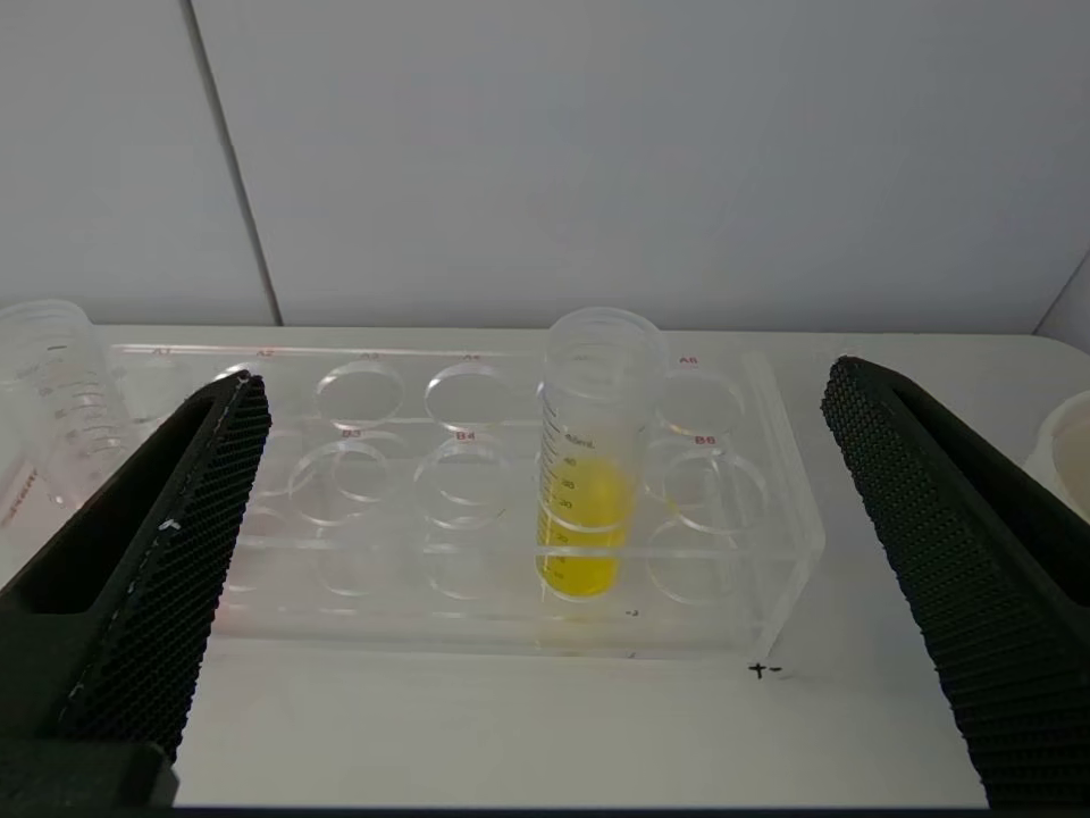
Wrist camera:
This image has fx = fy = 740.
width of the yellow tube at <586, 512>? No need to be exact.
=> 3 cm.
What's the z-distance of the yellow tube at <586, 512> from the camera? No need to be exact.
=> 20 cm.
